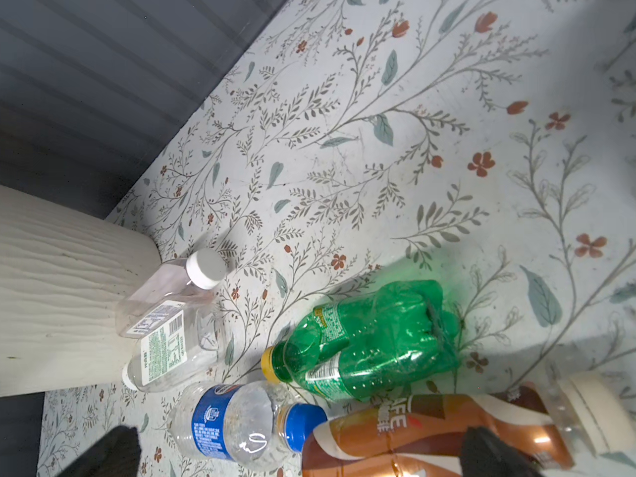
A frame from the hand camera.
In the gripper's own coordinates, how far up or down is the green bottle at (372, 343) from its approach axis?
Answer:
down 2.0 in
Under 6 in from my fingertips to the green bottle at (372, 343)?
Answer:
yes
